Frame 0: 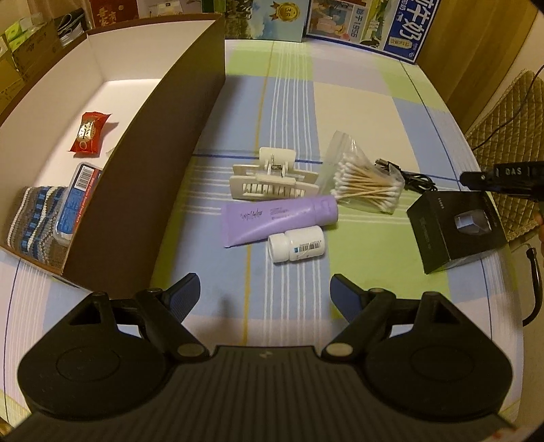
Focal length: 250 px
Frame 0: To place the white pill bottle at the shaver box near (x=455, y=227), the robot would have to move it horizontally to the right in the image.
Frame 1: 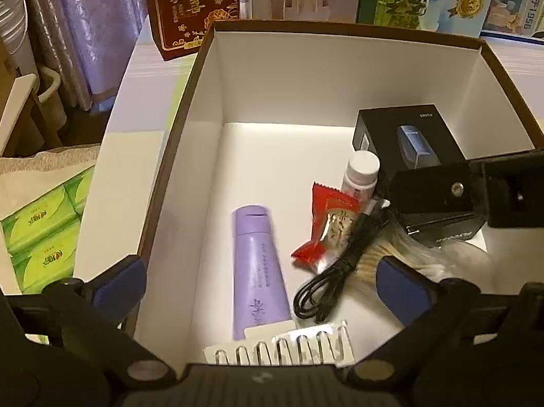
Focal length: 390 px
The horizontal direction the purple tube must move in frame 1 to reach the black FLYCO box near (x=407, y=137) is right.
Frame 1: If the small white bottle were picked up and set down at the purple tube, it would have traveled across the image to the left.
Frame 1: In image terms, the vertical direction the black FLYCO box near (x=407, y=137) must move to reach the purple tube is down.
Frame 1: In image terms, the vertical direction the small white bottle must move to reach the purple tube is down.
